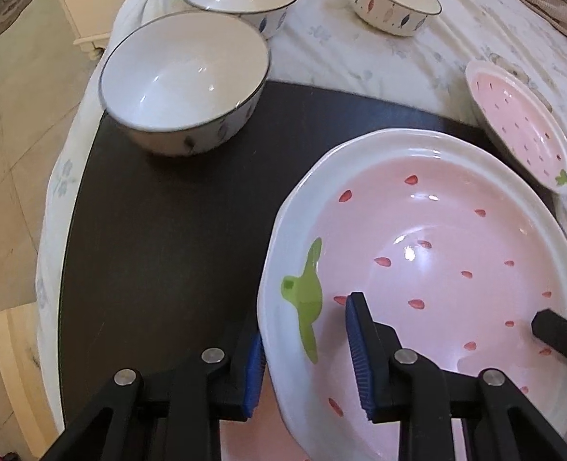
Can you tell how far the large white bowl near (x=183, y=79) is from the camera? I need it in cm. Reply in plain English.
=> Its depth is about 19.4 centimetres.
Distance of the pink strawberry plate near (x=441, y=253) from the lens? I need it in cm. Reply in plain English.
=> The camera is 14.5 centimetres from the pink strawberry plate near (x=441, y=253).
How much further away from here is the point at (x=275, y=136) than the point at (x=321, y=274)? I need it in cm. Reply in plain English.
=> Something like 9.0 centimetres.
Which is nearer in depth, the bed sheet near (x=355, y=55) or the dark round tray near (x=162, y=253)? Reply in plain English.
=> That would be the dark round tray.
